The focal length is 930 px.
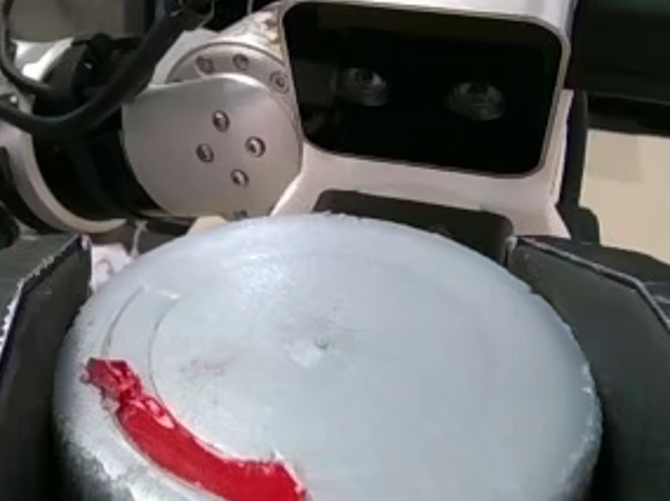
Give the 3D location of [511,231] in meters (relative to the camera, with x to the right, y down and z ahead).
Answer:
(0.030, -0.004, 0.162)

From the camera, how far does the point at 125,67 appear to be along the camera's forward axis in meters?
0.245

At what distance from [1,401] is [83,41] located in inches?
9.85

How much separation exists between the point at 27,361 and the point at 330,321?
2.7cm

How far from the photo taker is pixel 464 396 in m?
0.078

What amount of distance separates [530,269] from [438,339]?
2.1 cm

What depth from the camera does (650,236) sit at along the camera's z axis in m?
0.605

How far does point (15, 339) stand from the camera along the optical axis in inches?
2.70

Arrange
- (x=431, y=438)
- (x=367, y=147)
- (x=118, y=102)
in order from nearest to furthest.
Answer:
(x=431, y=438), (x=367, y=147), (x=118, y=102)

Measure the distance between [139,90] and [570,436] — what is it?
200 mm

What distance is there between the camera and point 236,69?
0.826 ft

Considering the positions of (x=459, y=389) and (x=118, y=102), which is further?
(x=118, y=102)

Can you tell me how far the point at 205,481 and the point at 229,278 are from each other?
25 millimetres

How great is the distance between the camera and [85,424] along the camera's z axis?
2.83 inches

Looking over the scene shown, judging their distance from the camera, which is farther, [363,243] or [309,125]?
[309,125]

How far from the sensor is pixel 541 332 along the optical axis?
0.280 feet

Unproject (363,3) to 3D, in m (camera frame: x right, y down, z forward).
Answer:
(0.004, -0.034, 0.125)

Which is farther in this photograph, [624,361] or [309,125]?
[309,125]

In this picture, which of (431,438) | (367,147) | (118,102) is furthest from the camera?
(118,102)

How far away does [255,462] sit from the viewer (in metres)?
0.070

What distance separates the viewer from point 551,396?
8.0 centimetres

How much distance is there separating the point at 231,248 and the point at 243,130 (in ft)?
0.539

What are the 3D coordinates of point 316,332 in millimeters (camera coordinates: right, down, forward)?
(-2, 7, 82)
